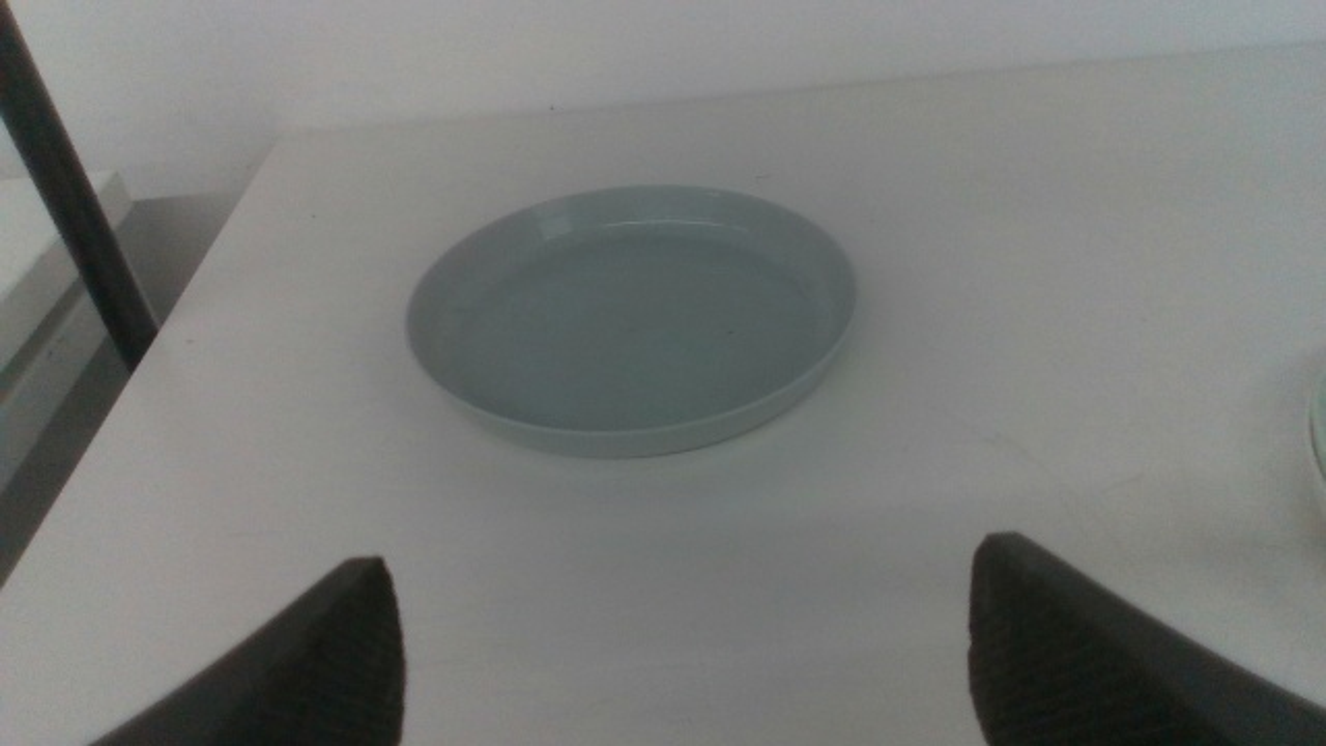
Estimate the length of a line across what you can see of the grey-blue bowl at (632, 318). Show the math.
True span ≈ 18.1 cm
Opposite edges: (409, 322), (848, 322)
Apparent span = 848 - 409 = 439 px
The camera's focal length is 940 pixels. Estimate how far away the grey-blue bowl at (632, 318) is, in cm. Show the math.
Distance from the camera = focal length * true span / apparent span = 940 * 18.1 / 439 = 38.8 cm
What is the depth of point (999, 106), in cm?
57.5
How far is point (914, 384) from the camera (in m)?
0.36
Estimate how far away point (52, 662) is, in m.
0.28
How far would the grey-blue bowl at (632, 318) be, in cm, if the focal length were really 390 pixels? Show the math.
Distance from the camera = focal length * true span / apparent span = 390 * 18.1 / 439 = 16.1 cm
